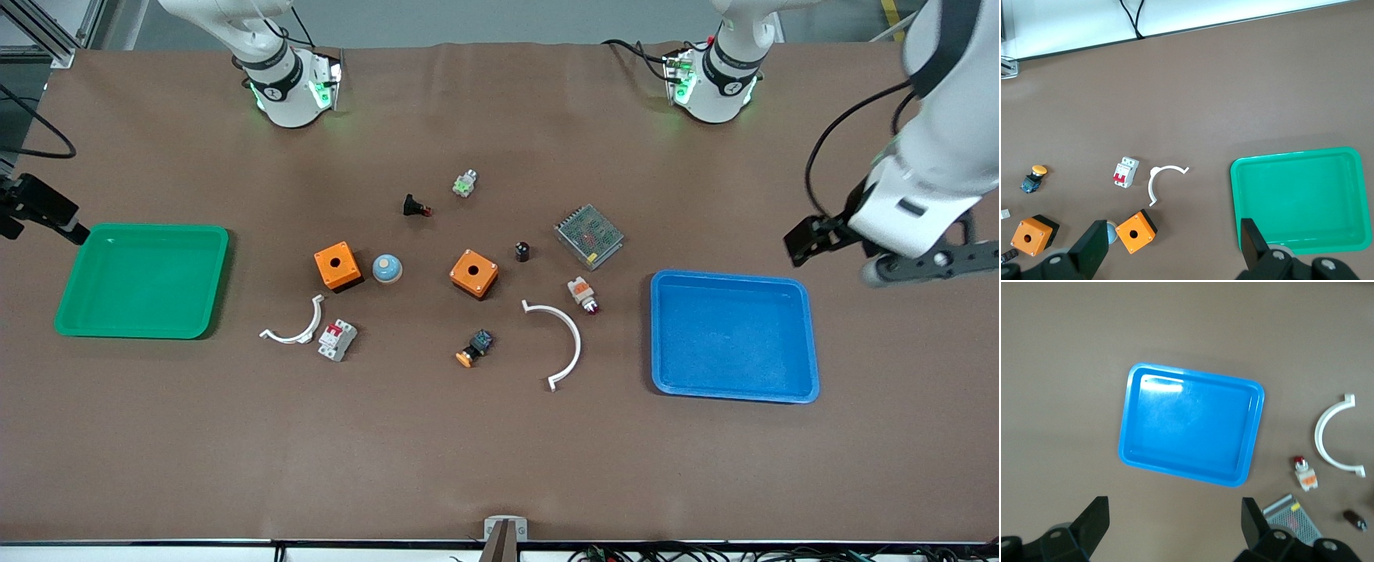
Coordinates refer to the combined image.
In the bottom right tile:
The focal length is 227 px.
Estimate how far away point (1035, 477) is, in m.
0.641
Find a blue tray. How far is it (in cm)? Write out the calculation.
Position in the image: (1190, 425)
Edges: (1123, 410), (1255, 437)
Apparent span = √((1255 − 1123)² + (437 − 410)²) = 135 px
Actual span ≈ 33.2 cm
Depth = focal length × actual span / apparent span = 227 × 33.2 / 135 = 55.8 cm
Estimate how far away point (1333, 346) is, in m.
0.525
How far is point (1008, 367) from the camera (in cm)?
61.1
